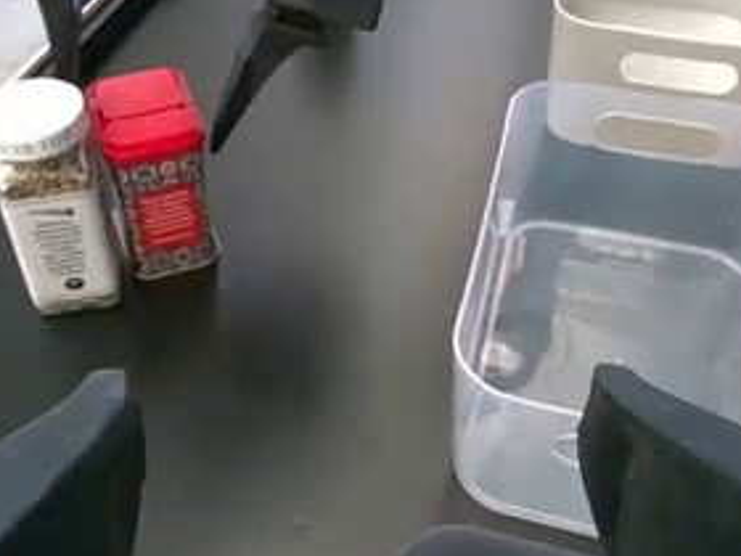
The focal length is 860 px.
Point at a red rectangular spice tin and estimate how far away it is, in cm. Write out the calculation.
Position in the image: (154, 178)
Edges: (136, 72), (185, 270)
Size in the image = sqrt((185 - 136)^2 + (270 - 72)^2) = 204 px
Real size: about 10.4 cm
Depth = focal length * real size / size in the image = 860 * 10.4 / 204 = 43.8 cm
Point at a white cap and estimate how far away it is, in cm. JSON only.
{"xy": [33, 117], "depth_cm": 36.8}
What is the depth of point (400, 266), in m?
0.46
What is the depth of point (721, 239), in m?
0.44
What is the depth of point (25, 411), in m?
0.40
